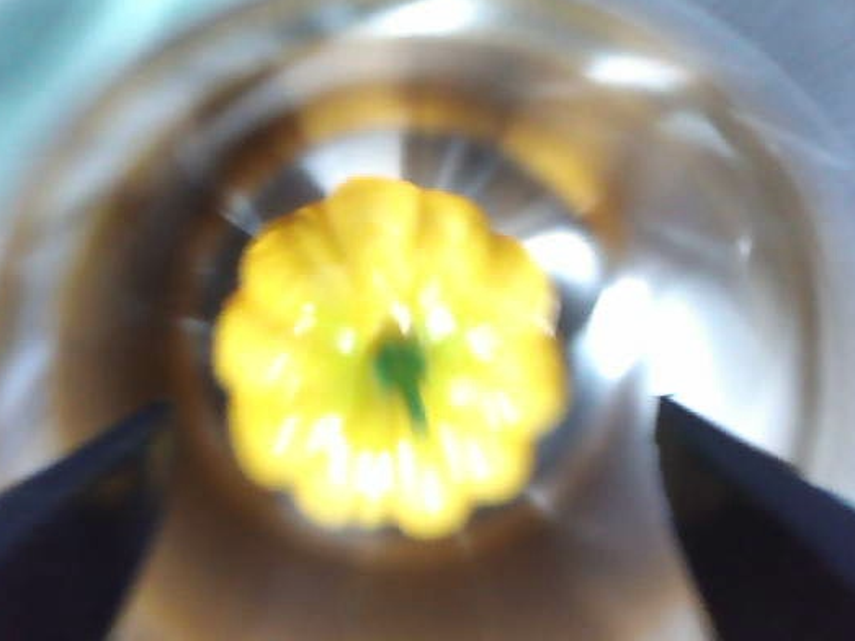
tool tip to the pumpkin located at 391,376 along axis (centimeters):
3.0
